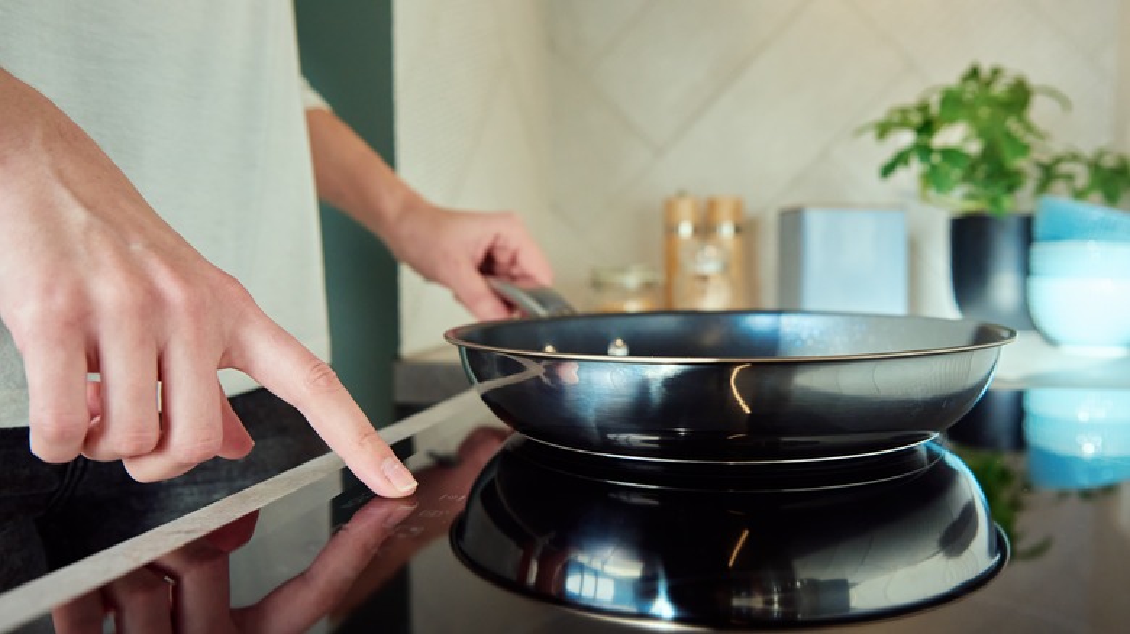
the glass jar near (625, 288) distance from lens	5.0 feet
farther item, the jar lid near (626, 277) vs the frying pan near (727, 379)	the jar lid
